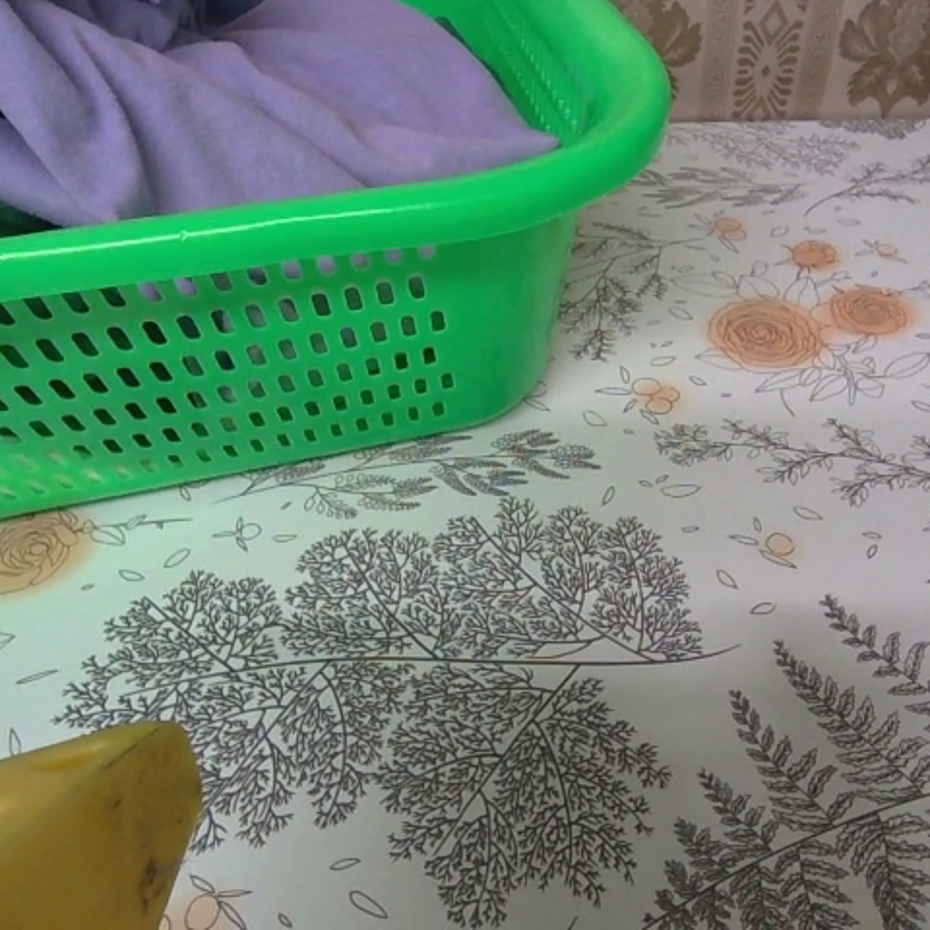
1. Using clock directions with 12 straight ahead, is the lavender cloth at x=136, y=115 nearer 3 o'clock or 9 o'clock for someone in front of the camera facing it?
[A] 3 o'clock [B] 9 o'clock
[A] 3 o'clock
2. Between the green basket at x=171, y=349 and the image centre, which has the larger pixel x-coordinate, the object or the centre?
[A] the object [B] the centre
[B] the centre
